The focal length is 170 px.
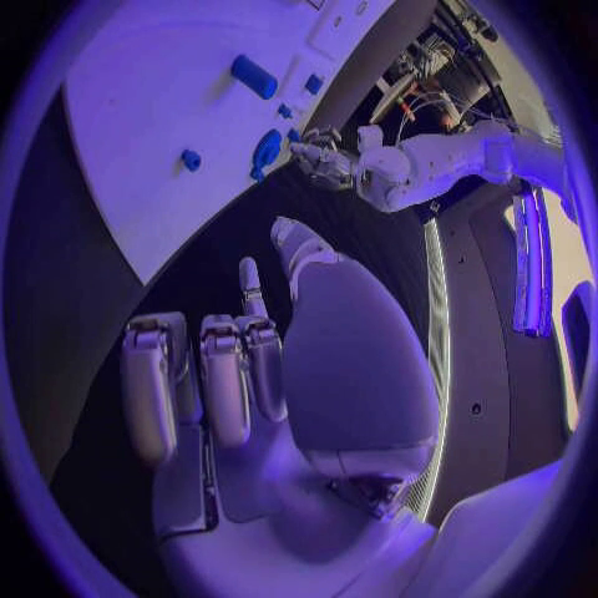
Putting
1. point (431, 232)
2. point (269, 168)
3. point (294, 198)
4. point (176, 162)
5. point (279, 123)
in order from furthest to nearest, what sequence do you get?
point (431, 232) → point (294, 198) → point (269, 168) → point (279, 123) → point (176, 162)

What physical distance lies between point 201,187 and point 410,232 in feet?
7.309

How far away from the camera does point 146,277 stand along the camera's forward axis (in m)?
0.171

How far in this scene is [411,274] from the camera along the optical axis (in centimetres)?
139.6

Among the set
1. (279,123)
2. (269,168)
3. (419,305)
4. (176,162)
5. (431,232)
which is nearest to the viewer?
(176,162)

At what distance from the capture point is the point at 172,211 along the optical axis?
0.144m

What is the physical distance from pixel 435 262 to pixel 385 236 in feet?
3.689

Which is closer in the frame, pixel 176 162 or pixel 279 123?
pixel 176 162

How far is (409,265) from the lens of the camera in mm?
1415

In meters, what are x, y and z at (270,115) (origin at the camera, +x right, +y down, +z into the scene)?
(-0.033, -0.205, 0.178)

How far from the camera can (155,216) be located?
12.1 cm

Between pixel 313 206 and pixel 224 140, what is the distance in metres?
0.840

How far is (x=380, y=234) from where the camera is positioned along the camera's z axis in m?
1.245

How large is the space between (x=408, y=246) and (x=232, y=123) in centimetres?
192.7

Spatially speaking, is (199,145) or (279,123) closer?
(199,145)

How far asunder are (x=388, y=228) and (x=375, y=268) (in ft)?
1.777

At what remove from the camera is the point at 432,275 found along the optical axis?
5.380ft

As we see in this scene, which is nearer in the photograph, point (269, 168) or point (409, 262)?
point (269, 168)

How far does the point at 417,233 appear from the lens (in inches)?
73.87

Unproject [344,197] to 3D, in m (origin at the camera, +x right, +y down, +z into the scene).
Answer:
(0.360, -0.594, 1.102)

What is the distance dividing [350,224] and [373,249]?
234 mm

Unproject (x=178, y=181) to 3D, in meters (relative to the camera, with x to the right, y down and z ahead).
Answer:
(-0.110, -0.090, 0.122)

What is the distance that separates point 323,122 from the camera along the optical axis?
1.192 feet
